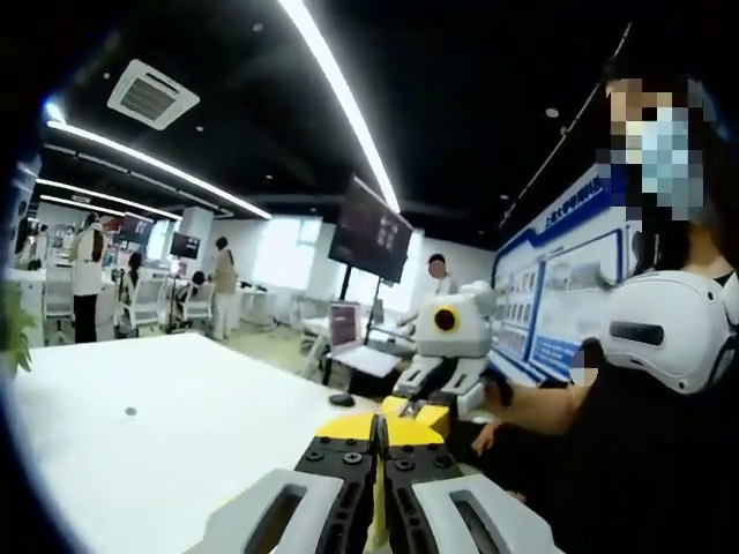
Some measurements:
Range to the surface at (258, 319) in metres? 4.381 m.
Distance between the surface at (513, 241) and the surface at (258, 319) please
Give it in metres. 4.798 m.
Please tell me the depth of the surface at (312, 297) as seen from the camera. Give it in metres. 4.887 m.
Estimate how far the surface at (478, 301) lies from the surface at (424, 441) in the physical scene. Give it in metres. 0.167 m.
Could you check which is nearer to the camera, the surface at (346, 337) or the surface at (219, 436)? The surface at (219, 436).
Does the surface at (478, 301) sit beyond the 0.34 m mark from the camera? No.
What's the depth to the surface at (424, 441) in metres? 0.078 m.
